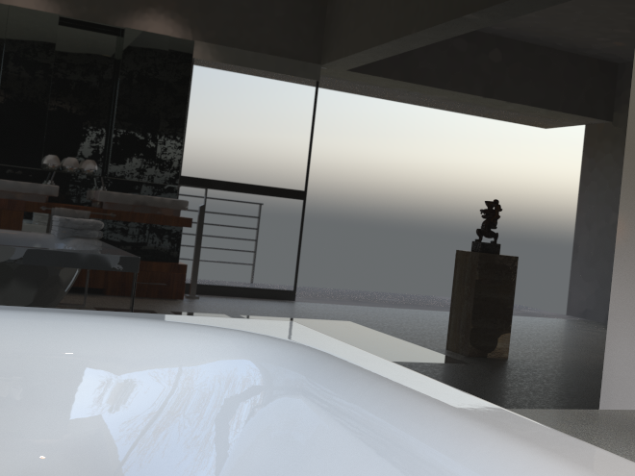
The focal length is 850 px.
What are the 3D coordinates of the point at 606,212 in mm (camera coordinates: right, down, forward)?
(1440, -128, 4162)

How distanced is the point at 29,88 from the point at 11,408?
162cm

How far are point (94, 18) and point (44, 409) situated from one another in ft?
5.91

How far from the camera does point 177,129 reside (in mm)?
3364

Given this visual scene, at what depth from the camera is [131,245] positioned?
10.9 feet

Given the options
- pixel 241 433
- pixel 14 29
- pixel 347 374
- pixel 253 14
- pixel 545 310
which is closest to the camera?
pixel 347 374

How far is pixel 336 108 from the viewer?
3.60 m

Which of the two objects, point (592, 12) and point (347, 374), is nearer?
point (347, 374)

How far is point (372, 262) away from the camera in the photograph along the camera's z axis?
3.70 m

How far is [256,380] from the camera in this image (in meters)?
1.86

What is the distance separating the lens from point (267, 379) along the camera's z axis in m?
1.83

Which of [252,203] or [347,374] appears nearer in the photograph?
[347,374]

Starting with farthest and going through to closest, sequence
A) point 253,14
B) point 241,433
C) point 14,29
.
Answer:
1. point 253,14
2. point 14,29
3. point 241,433

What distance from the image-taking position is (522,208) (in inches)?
157

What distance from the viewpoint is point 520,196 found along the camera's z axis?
397 cm

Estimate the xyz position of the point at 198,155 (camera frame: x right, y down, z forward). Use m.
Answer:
(-0.47, -0.33, 3.40)

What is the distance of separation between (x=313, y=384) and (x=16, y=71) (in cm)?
202

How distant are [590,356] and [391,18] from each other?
6.30ft

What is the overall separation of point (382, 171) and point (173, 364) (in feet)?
6.32

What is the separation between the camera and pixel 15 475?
72.0 inches

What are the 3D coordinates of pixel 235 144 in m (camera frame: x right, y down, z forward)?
(-0.33, -0.38, 3.45)

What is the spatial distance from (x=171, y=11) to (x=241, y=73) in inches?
14.2

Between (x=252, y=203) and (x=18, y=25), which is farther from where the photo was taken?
(x=252, y=203)
